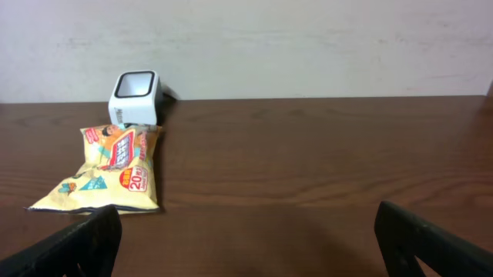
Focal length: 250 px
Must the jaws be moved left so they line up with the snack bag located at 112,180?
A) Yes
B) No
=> A) Yes
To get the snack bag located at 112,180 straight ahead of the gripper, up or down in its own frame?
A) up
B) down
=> B) down
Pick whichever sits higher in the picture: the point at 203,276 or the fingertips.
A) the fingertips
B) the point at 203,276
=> A) the fingertips
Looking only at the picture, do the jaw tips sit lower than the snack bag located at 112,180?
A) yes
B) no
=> A) yes
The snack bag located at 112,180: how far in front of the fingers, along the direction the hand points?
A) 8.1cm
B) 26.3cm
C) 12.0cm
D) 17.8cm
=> D) 17.8cm
